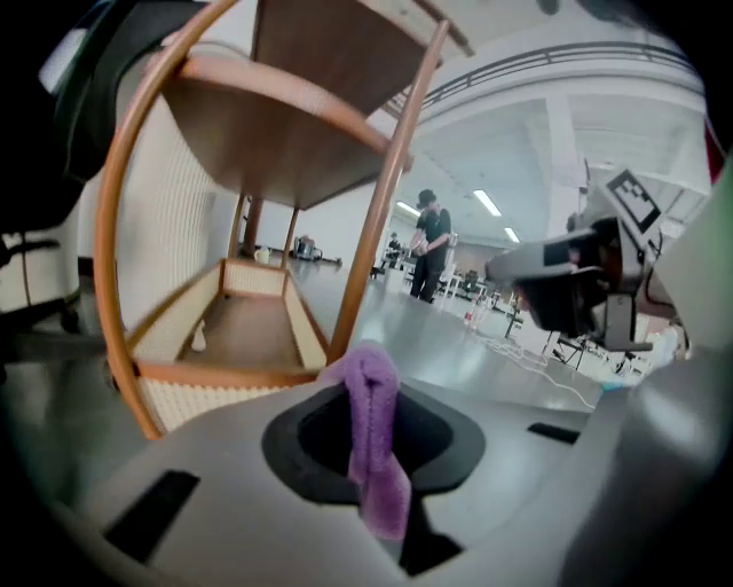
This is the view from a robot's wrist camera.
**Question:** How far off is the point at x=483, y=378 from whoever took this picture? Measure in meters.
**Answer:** 0.54 m

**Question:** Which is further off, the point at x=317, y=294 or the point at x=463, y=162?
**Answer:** The point at x=463, y=162

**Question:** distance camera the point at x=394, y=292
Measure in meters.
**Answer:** 1.89 m

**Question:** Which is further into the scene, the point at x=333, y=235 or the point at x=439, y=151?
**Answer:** The point at x=333, y=235

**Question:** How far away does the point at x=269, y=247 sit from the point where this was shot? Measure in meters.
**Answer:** 2.95 m

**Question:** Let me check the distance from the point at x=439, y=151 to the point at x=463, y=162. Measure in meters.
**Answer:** 0.49 m

